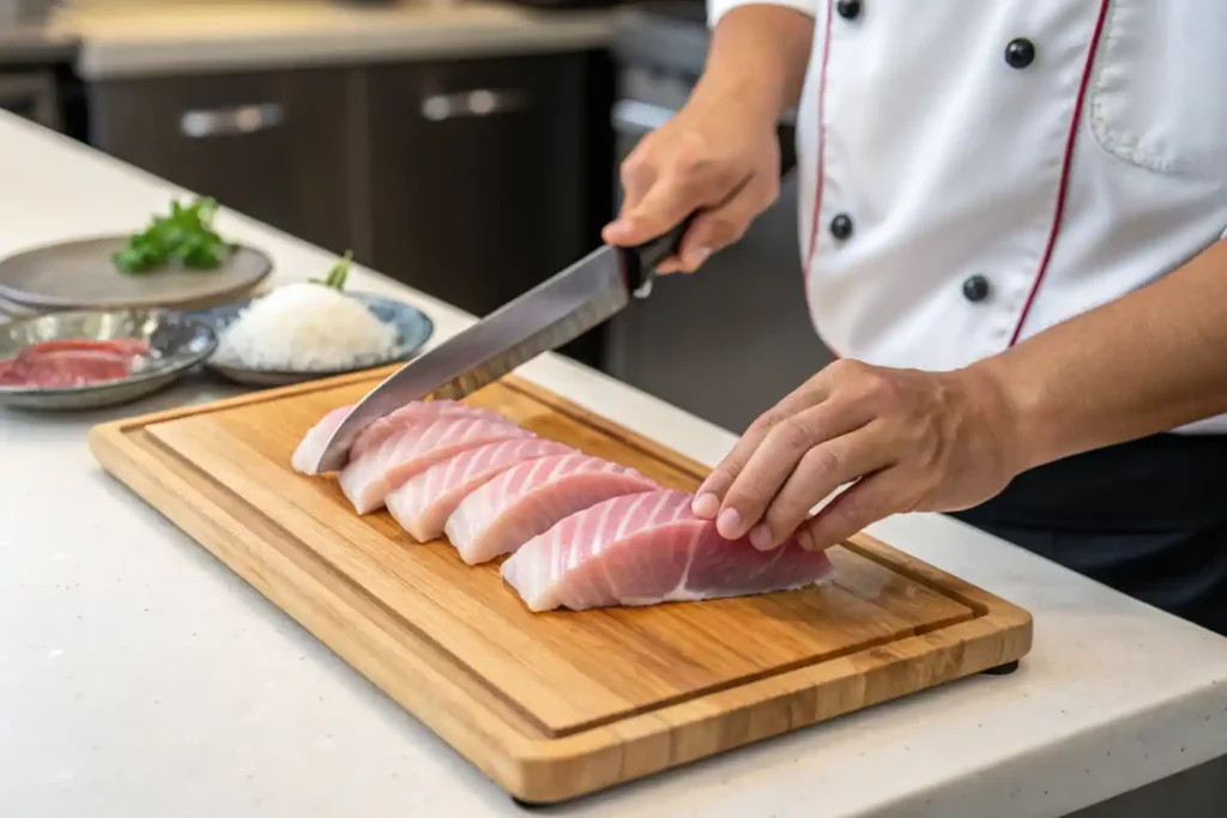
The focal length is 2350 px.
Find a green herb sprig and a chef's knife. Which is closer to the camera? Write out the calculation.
Green herb sprig: pixel (176, 241), depth: about 157.3 cm
Chef's knife: pixel (514, 337), depth: about 131.3 cm
Compare the depths: 131.3 < 157.3
Closer to the camera: chef's knife
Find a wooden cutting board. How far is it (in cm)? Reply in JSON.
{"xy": [561, 658], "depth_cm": 109.6}
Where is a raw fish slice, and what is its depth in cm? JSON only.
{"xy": [650, 558], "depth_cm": 115.1}
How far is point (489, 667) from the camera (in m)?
1.081
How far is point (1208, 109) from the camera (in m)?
1.303
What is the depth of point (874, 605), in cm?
115.9
